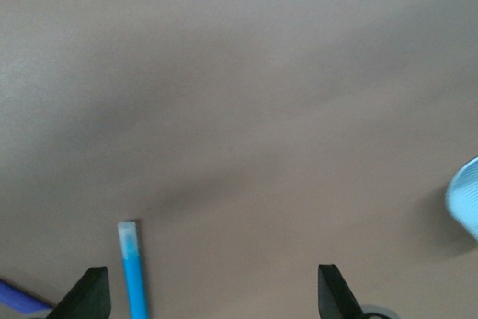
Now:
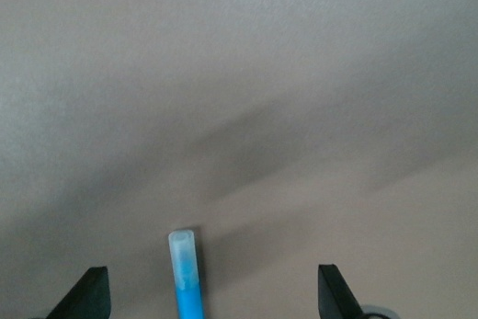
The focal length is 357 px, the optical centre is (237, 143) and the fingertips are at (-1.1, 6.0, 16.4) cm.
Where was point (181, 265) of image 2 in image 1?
[126, 244]
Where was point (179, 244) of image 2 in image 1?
[124, 231]
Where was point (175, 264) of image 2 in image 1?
[122, 243]
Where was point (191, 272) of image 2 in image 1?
[132, 248]
